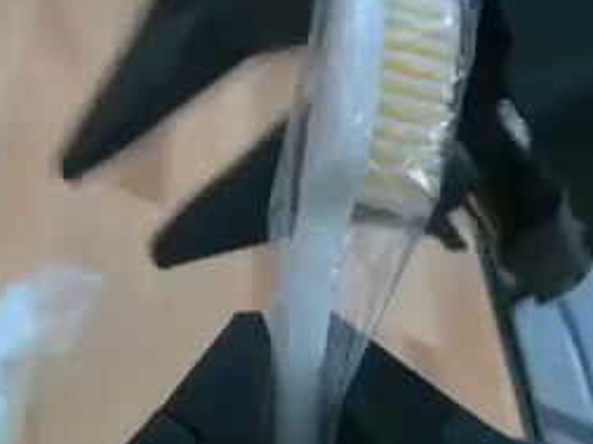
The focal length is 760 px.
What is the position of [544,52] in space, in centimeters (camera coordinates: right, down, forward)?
(4.2, -2.9, 13.5)

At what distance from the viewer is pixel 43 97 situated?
1.141ft

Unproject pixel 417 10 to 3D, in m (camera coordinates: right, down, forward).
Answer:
(0.014, -0.025, 0.089)

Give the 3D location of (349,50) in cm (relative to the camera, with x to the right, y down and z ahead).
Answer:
(0.6, -1.9, 8.7)

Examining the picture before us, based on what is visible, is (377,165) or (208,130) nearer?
(377,165)

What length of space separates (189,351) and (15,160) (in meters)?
0.110

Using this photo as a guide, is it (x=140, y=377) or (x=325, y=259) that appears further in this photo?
(x=140, y=377)

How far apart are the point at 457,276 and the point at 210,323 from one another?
202 millimetres

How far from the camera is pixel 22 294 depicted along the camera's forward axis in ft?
0.925

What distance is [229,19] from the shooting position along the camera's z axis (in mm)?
154

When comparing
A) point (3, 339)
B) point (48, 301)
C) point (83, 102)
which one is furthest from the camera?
point (83, 102)

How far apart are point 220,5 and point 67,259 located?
0.179 metres

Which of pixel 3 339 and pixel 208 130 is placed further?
pixel 208 130

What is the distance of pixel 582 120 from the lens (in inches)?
4.85

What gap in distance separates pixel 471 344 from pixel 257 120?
0.178 meters

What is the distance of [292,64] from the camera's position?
20.16 inches

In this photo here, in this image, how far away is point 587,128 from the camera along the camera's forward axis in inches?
4.89

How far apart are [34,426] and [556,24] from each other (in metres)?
0.209

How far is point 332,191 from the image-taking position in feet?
0.280

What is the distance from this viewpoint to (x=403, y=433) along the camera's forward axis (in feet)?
0.233

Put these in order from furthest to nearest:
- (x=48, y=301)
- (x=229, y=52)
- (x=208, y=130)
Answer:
(x=208, y=130) → (x=48, y=301) → (x=229, y=52)

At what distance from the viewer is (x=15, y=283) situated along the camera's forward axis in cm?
28.3

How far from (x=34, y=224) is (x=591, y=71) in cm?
23.7
